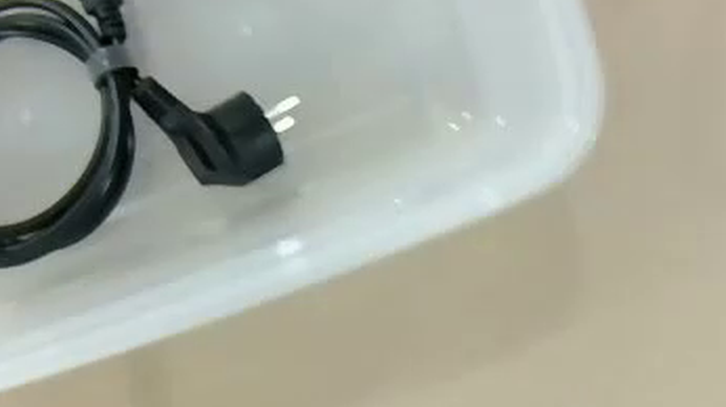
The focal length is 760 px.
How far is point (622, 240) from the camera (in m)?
0.37
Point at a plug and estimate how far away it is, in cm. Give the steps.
Pixel: (227, 143)
Endpoints: (177, 148), (246, 93)
Size in pixels = √((246 - 177)² + (148 - 93)²) = 88 px
Real size ≈ 3.7 cm
Depth = focal length · real size / size in pixels = 760 · 3.7 / 88 = 32.0 cm
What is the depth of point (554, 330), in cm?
37.7
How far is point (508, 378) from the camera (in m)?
0.38
